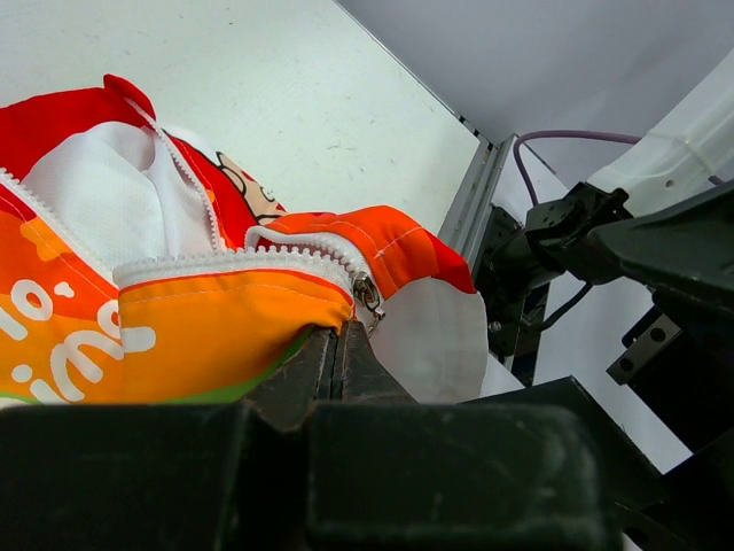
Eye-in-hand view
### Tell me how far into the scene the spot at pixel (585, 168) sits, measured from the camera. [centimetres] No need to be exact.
Approx. 69 cm

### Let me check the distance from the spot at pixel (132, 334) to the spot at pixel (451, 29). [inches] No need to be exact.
Approx. 25 in

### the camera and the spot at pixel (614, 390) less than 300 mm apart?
No

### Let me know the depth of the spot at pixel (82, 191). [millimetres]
Approx. 227 mm

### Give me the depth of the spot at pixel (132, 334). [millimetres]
Approx. 138 mm

